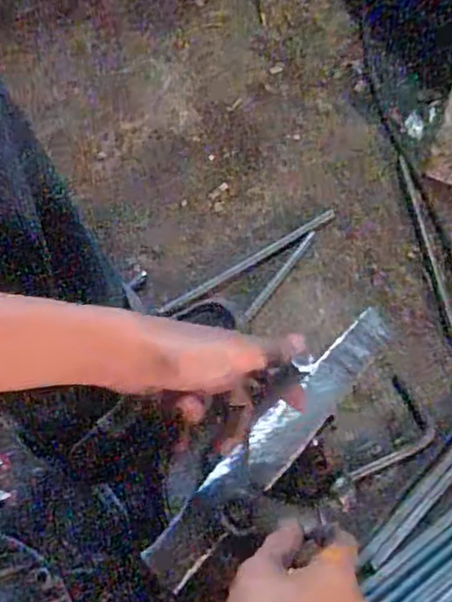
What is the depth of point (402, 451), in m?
0.85
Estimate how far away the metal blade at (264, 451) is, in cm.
50.6
